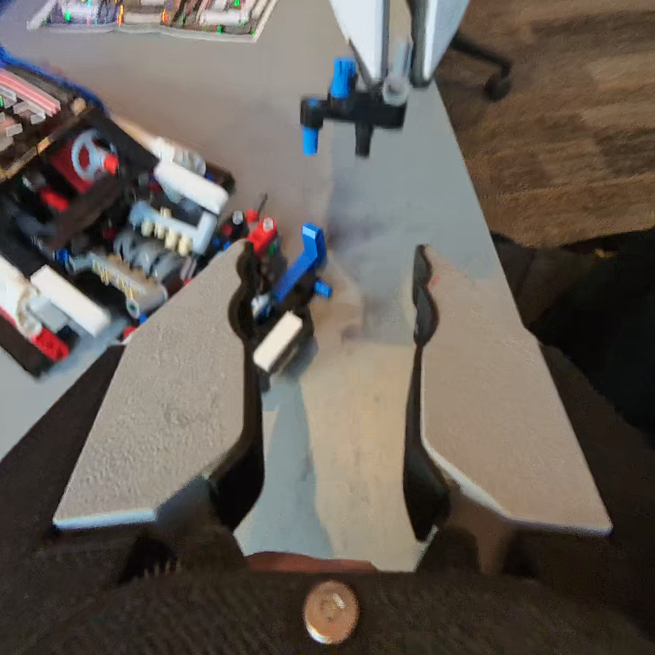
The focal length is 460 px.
Please estimate how far the spot at pixel (300, 320) lies from the smooth matt grey desk seen at (203, 97). Report lengths in mm. 206 mm.
Please tell me the depth of the smooth matt grey desk seen at (203, 97) as seen from the camera. Report lengths in mm. 307 mm.
Am I right that the spot at pixel (586, 453) is closer to the camera than the spot at pixel (461, 311), or not? (Y/N) Y.
How far off is the spot at pixel (515, 478) from whoever took this picture, in mm? 69 mm.
Measure the straight-line distance from the spot at pixel (515, 478) to the spot at pixel (494, 128). Report lengths in mm. 1316 mm.
How far back from the lens is the spot at pixel (494, 128), in mm? 1183 mm.
